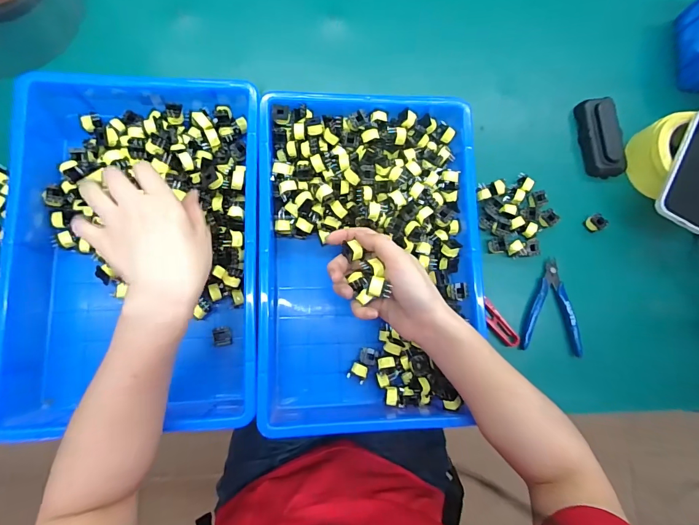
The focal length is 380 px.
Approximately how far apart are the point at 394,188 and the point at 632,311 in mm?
434

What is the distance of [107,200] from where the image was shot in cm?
30.6

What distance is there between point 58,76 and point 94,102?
0.125ft

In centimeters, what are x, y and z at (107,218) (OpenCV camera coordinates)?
(-19.5, -3.5, 30.6)

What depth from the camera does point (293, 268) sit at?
45.5 cm

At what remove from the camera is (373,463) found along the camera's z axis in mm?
485

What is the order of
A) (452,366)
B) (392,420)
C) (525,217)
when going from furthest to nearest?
(525,217), (392,420), (452,366)

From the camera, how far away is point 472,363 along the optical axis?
0.342 metres

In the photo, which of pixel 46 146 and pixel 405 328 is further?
pixel 46 146

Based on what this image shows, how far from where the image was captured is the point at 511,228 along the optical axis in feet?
1.576

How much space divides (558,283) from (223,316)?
1.362 feet

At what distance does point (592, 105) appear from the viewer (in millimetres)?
502

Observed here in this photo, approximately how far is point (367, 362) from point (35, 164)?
42.3cm

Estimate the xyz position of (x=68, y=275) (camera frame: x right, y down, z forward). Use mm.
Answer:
(-323, 14, 437)

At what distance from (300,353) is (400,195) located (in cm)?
21.6

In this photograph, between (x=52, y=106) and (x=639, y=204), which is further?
(x=639, y=204)

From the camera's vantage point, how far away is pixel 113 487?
0.309 metres

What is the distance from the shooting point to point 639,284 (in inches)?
21.59

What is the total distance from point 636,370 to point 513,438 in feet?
1.282

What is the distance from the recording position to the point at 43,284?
0.413 m

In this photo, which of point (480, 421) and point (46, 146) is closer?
point (480, 421)

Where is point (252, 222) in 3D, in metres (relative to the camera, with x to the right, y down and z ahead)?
(-0.103, -0.042, 0.403)

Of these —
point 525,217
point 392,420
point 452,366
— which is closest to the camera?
point 452,366
